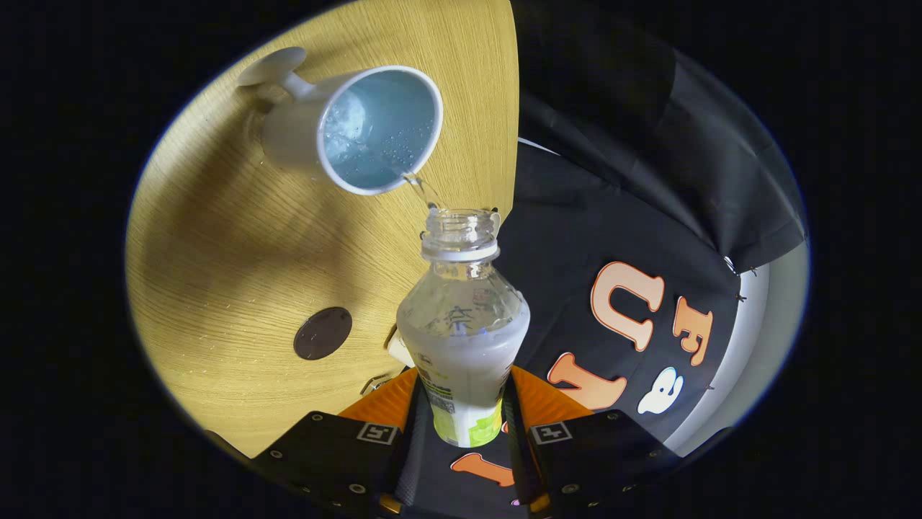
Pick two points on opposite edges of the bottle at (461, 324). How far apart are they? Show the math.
Actual span ≈ 5.3 cm
Edges: (398, 308), (522, 341)
Apparent span = √((522 - 398)² + (341 - 308)²) = 128 px
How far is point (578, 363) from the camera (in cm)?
61.8
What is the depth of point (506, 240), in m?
0.82
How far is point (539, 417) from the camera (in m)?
0.08
